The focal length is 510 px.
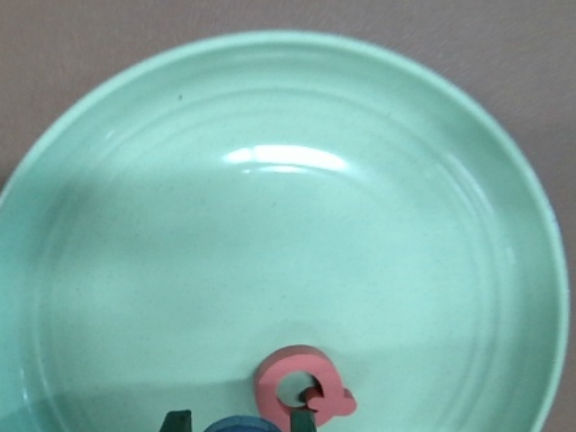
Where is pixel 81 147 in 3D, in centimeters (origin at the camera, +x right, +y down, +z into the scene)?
(-6.3, -2.1, 15.4)

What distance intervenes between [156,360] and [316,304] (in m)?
0.06

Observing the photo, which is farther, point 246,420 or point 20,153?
point 20,153

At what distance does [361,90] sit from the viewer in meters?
0.17

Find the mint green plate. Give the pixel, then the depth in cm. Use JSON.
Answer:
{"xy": [113, 278], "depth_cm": 17.2}

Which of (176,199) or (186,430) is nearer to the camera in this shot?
(186,430)

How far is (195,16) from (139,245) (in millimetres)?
79

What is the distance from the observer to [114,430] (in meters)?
0.18

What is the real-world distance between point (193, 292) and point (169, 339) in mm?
19

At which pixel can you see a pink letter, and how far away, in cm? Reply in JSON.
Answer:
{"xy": [301, 385], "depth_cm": 18.6}

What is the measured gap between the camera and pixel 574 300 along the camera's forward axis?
0.20 metres

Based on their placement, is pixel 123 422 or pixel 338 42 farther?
pixel 123 422

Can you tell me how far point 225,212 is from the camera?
0.576 ft

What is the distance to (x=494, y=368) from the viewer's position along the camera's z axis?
0.19m

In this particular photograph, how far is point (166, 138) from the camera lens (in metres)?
0.17

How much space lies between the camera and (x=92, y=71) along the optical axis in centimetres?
16.8

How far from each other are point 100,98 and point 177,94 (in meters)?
0.03

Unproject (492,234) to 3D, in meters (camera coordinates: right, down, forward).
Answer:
(0.073, 0.007, 0.183)

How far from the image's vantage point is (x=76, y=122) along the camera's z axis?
14.6cm
